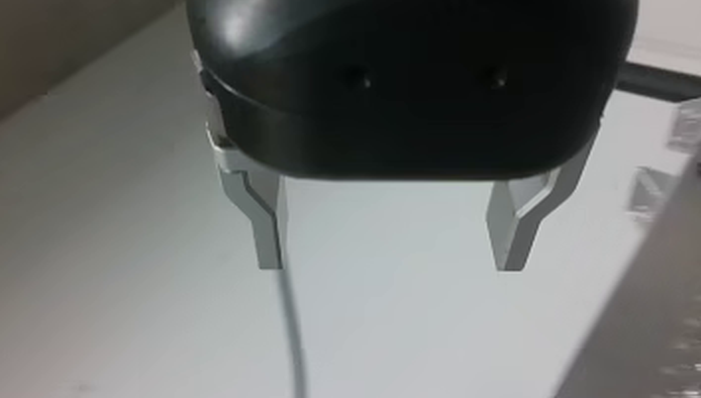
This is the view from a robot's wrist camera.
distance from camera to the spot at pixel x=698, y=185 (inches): 17.5
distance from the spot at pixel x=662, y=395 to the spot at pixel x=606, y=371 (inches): 1.2
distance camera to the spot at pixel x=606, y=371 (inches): 13.8
